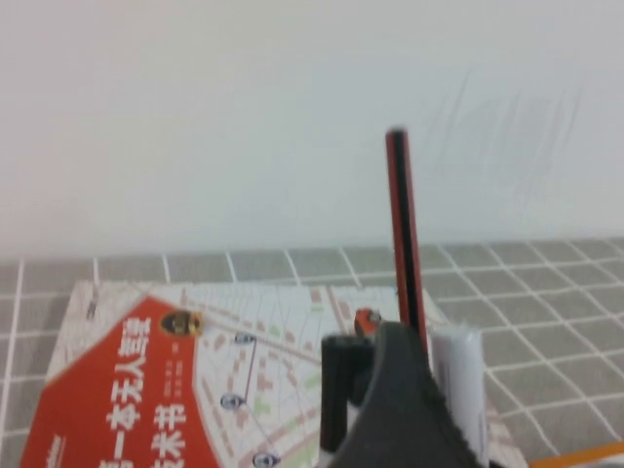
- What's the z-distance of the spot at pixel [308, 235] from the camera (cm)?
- ~49.8 cm
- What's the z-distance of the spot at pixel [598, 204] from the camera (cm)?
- ~56.1 cm
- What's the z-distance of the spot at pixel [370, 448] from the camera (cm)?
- ~6.8 cm
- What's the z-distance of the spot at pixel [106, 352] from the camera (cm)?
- ~35.2 cm
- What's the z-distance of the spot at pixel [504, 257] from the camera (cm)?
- ~53.7 cm
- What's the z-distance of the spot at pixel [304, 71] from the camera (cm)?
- ~41.1 cm
